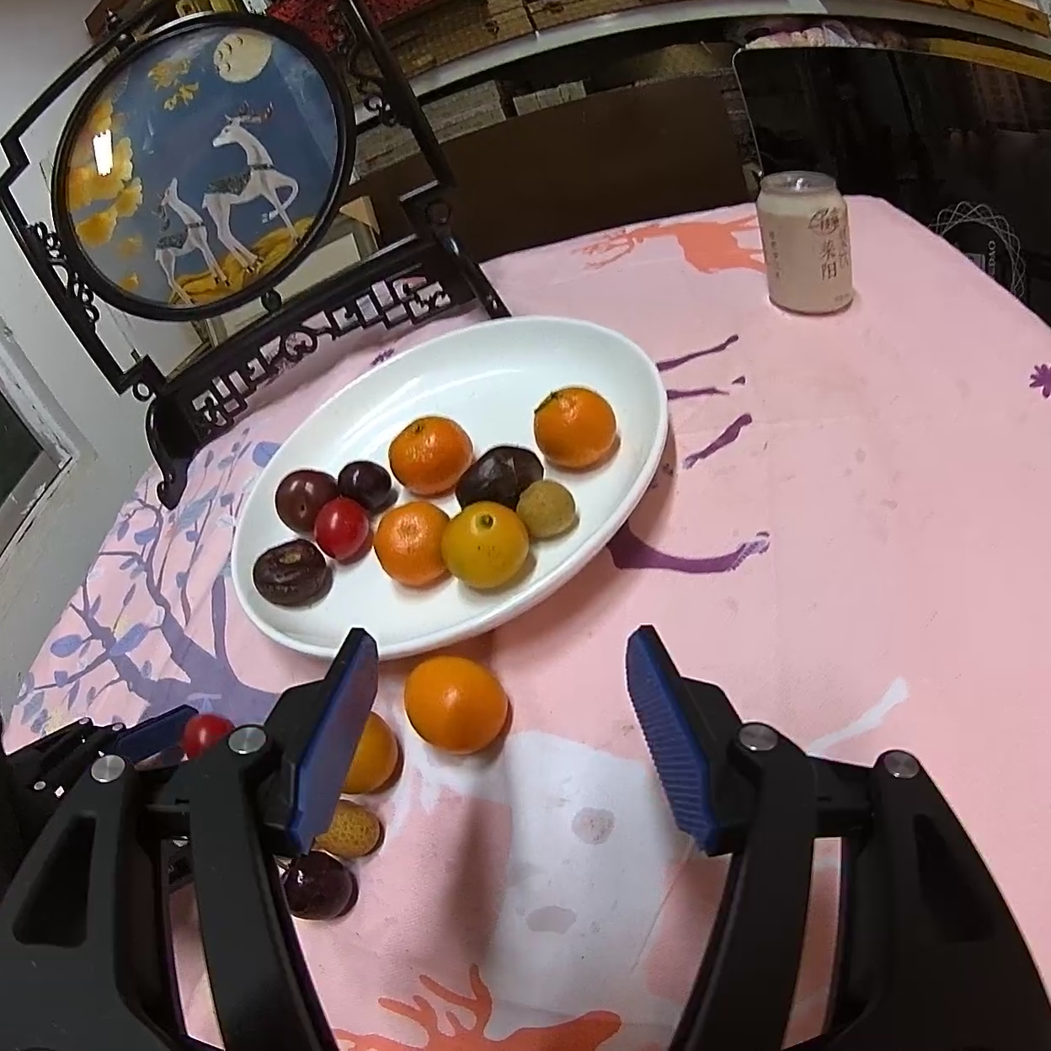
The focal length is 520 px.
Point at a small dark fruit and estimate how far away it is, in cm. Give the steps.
Location: (365, 482)
Endpoints: (342, 468), (390, 498)
Apparent span = sqrt((390 - 342)**2 + (498 - 468)**2) = 57 px
True span ~ 3.2 cm
Distance from the camera = focal length * true span / apparent span = 520 * 3.2 / 57 = 29.2 cm
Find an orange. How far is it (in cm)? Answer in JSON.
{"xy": [454, 699], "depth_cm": 17.0}
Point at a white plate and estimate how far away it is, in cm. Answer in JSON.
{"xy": [482, 376], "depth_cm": 35.1}
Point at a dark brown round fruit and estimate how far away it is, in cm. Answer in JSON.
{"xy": [290, 573], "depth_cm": 24.7}
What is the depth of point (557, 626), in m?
0.210
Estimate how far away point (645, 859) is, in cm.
13.2
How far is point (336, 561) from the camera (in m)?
0.275
